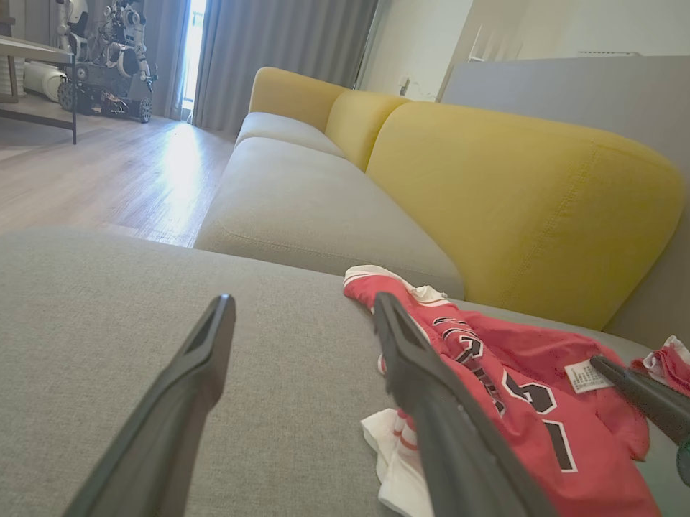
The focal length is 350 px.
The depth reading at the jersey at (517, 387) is 0.27 m.
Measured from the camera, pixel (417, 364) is 0.08 m away.
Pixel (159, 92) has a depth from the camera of 3.11 m.
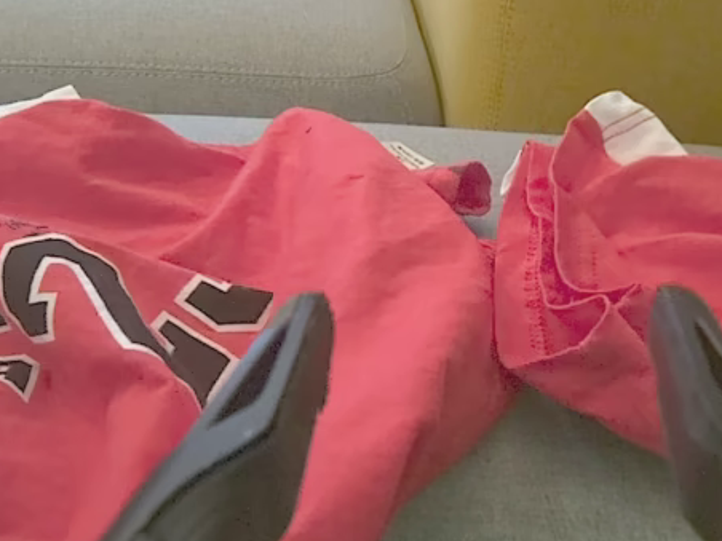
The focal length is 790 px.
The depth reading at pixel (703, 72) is 0.57 m.
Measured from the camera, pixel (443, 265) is 0.26 m away.
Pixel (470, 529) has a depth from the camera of 0.22 m.
